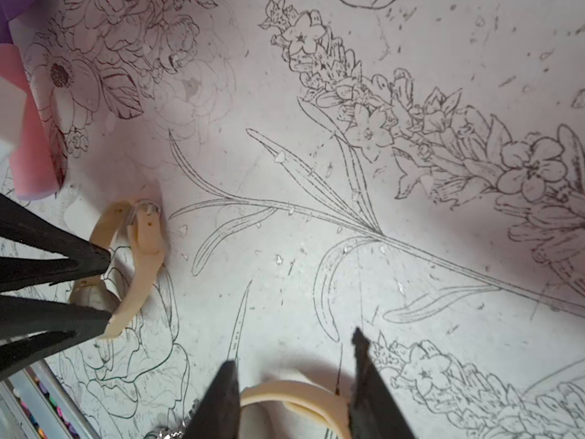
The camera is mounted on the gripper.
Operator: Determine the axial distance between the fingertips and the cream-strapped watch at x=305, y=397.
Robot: 4.4 centimeters
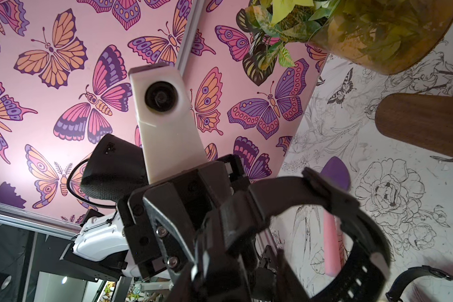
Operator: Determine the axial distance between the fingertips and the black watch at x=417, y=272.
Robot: 10.3 centimeters
